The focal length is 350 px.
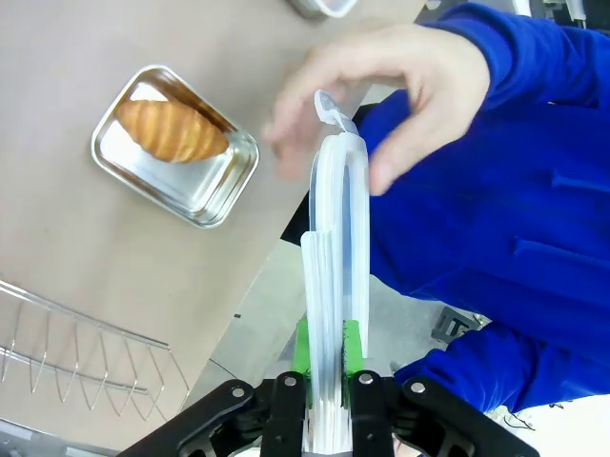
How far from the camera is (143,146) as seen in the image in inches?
14.03

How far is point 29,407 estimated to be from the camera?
1.073ft

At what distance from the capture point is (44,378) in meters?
0.341

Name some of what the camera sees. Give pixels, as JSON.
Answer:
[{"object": "clear lid", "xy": [335, 276]}]

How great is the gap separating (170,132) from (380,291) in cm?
210.1

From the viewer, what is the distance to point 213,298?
0.491 m

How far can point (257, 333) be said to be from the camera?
1.702 meters

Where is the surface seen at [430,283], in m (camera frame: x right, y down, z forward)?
(0.172, 0.063, 0.455)

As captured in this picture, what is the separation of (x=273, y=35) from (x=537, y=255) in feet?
1.480

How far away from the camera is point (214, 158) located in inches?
17.33

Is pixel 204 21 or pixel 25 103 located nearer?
pixel 25 103

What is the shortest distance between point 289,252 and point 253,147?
4.323ft

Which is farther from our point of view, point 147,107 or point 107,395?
point 107,395

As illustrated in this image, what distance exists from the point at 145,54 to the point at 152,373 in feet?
1.424

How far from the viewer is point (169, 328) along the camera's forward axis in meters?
0.455

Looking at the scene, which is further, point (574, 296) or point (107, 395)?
point (107, 395)

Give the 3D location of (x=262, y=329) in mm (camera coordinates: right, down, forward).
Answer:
(-219, 472, 1721)

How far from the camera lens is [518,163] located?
13.58 inches
